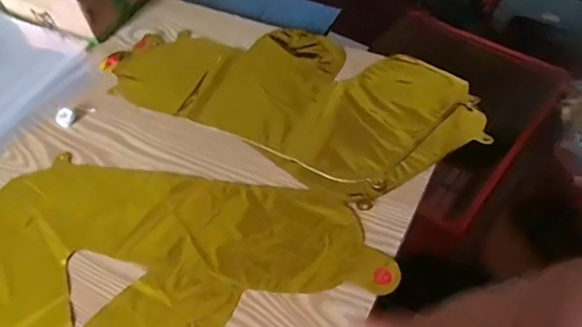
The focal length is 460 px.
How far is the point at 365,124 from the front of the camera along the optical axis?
19.88 inches

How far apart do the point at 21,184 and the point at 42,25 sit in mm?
291

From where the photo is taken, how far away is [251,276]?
1.345 feet

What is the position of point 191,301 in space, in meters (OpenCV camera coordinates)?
(-0.085, 0.119, 0.400)

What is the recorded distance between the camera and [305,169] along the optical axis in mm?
478

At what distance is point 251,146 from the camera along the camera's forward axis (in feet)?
1.66

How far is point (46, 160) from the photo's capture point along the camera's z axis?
0.52m

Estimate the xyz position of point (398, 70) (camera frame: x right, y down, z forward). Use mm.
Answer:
(129, -111, 555)

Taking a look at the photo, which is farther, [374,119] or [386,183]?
[374,119]

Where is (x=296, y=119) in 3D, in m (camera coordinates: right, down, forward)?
(0.006, -0.048, 0.516)

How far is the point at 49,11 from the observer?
2.082 feet

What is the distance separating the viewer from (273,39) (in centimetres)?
60.4

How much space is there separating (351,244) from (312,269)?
44 mm

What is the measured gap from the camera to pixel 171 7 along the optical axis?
2.196ft

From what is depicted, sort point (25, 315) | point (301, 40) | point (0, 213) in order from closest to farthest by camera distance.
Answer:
1. point (25, 315)
2. point (0, 213)
3. point (301, 40)

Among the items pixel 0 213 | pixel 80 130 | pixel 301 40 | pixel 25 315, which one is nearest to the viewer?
pixel 25 315

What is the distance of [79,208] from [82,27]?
0.28 m

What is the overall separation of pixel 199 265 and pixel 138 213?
0.09 metres

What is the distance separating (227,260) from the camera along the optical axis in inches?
16.59

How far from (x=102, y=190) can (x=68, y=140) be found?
9.7cm

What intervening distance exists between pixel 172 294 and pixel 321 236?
0.14m

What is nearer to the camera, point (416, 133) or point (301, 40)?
point (416, 133)

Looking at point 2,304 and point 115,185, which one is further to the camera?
point 115,185
